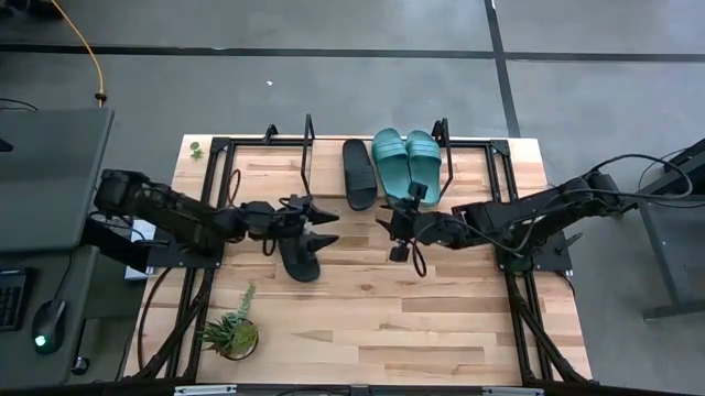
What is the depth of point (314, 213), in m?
0.889
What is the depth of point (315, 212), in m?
0.887
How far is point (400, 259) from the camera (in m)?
0.760
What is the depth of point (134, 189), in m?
0.720
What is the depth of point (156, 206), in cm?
69.3
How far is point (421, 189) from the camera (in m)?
0.764
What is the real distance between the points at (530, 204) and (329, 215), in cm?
45.5
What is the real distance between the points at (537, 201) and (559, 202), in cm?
3.7
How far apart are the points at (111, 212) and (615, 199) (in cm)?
97.1
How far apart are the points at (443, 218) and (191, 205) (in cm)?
52.3
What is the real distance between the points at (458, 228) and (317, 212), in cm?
36.5
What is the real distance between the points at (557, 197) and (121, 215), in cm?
84.1
